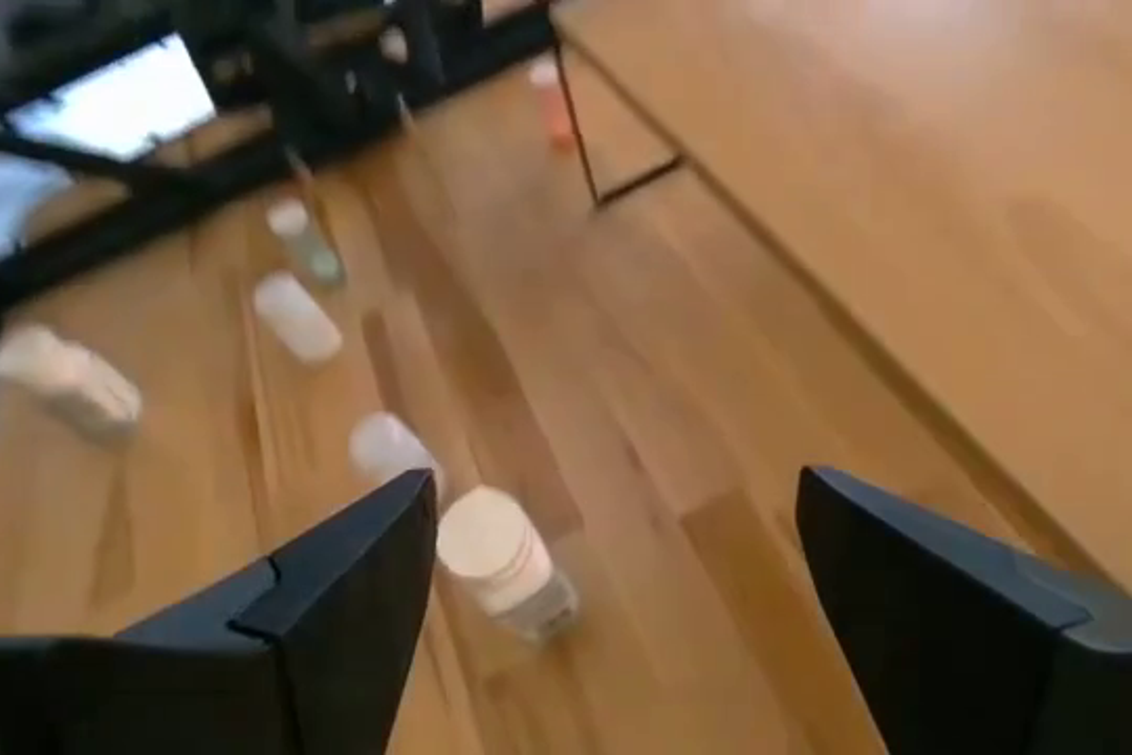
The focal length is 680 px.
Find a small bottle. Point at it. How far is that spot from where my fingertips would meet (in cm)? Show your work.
Where the fingertips would meet: pixel (627, 494), depth ≈ 10.9 cm
Small bottle: pixel (495, 558), depth ≈ 27.7 cm
Ahead = object depth − fingertip depth = 27.7 − 10.9 = 16.8 cm
Right of the fingertips ≈ -3.8 cm
Down from the fingertips ≈ 5.5 cm
Distance = √(ahead² + right² + down²) = √(16.8² + (-3.8)² + 5.5²) = 18.1 cm
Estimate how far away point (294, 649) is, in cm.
6.0
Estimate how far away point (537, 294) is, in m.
0.47
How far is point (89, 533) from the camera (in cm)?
44.5
